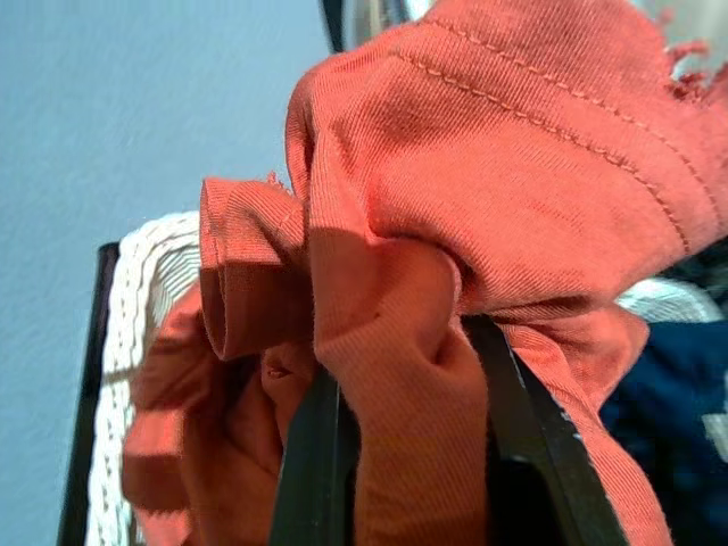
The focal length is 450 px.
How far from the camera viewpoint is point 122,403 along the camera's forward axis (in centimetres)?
19.9

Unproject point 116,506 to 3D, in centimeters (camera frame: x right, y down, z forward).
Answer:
(-10.5, 9.8, 18.8)

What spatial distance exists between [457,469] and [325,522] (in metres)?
0.022

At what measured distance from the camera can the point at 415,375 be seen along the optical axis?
0.072m

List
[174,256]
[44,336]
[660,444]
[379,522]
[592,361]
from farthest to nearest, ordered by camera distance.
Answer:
[44,336]
[660,444]
[174,256]
[592,361]
[379,522]

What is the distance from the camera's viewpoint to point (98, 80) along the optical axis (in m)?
0.656

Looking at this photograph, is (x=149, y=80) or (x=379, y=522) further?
(x=149, y=80)

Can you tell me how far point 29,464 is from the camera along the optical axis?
1.629 ft

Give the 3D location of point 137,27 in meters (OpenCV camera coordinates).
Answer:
(-0.356, -0.396, 0.696)

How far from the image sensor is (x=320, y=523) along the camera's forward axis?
0.060m

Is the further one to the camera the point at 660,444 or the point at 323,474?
the point at 660,444

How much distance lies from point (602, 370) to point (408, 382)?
6.7 cm

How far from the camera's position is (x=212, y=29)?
2.378 ft

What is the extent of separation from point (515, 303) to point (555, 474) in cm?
3.8

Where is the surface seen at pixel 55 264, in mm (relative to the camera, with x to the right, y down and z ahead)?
(-395, -17, 566)

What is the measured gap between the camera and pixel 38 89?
2.073 feet

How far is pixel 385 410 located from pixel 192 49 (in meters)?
0.791

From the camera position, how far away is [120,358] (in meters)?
0.203

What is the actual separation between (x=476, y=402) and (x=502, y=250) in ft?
0.104

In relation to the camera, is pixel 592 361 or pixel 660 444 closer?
pixel 592 361

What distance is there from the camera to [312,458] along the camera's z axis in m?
0.070

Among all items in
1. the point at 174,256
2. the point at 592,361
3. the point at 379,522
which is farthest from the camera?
the point at 174,256

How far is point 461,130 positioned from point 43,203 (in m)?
0.668
